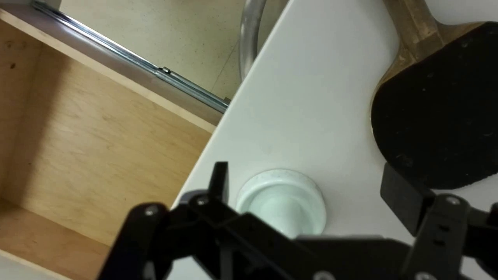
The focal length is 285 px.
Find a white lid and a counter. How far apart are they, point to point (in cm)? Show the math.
White lid: pixel (284, 206), depth ≈ 29.8 cm
Counter: pixel (319, 97), depth ≈ 27.5 cm
Difference in the image plane ≈ 11.5 cm
Depth difference = 29.8 - 27.5 = 2.3 cm
Distance = sqrt(difference in the image plane^2 + depth difference^2) = sqrt(11.5^2 + 2.3^2) = 11.7 cm
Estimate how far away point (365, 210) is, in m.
0.325
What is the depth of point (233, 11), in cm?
106.5
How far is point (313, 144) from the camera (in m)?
0.295
